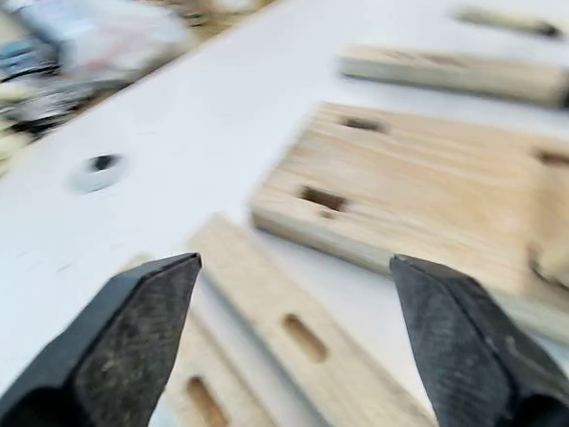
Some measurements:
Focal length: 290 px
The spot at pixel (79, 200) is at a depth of 269 millimetres.
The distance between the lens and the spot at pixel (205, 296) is 178 millimetres.
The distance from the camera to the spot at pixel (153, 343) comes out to 68 millimetres.
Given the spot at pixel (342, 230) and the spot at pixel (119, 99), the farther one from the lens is the spot at pixel (119, 99).
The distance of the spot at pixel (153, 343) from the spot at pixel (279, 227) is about 136 millimetres.
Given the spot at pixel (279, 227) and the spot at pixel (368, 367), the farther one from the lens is the spot at pixel (279, 227).
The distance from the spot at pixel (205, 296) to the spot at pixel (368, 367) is 102 millimetres.
